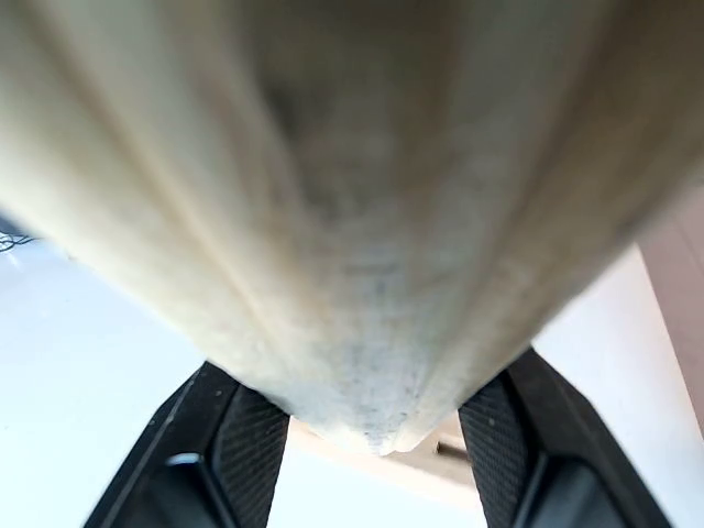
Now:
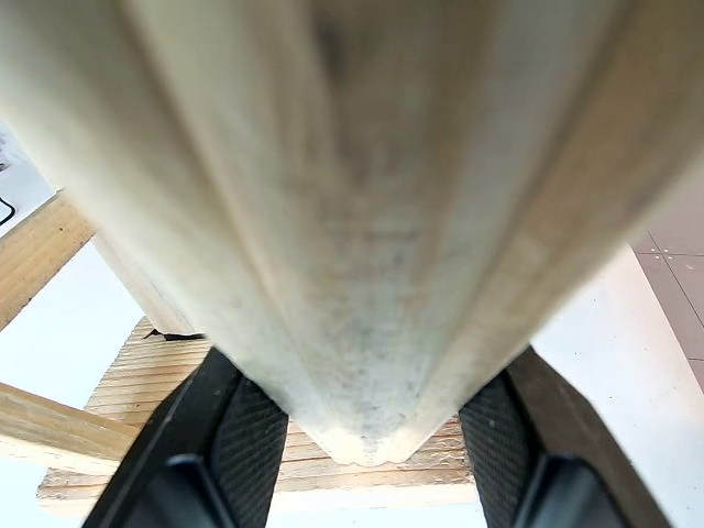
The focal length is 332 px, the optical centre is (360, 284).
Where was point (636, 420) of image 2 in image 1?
[644, 433]
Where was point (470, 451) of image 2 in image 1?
on the gripper
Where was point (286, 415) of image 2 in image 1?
on the gripper
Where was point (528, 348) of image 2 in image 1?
on the gripper
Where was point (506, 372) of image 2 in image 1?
on the gripper
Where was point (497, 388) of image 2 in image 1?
on the gripper
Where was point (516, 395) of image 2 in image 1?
on the gripper
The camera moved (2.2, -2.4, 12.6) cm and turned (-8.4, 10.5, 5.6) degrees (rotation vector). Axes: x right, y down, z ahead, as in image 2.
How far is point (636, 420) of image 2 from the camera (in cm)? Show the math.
Match in image 1: (644, 433)
Lens distortion: small
Corrected for the turn = (644, 433) rotated by (8.4, -10.5, -5.6) degrees = (551, 343)
Parallax in x = 551 - 636 = -85 px
Pixels from centre = 551 - 360 = 191 px
Depth = (focal length · move right - pixels from centre · move ahead) / parallax = (332 · 2.2 - 191 · 12.6) / (-85) = (730.4 - 2406.6) / (-85) = -1676.2 / (-85) = 19.7 cm
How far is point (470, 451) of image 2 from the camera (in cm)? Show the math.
Match in image 1: it moves with the camera, so can't triangulate
Estimated depth ≈ 7.5 cm
